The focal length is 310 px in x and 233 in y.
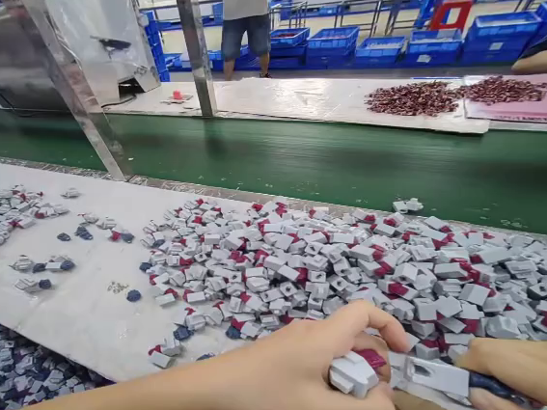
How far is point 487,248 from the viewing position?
15.67 inches

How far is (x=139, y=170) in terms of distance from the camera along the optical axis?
70.6cm

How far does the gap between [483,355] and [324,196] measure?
0.450 m

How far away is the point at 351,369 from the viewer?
0.515 ft

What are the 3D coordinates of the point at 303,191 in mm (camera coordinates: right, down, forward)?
(52, -33, 615)

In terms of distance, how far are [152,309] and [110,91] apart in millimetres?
1138

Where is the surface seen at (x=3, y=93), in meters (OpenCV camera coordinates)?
(-1.108, -0.616, 1.118)

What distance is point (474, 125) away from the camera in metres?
0.817

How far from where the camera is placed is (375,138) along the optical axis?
2.628 feet

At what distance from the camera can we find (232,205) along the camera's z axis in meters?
0.546

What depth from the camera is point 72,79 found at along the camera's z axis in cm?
46.1

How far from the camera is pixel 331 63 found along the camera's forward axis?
343.8 cm

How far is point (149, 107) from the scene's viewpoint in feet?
3.496

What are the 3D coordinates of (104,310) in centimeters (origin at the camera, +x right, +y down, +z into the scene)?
(-23.5, 19.7, 37.7)
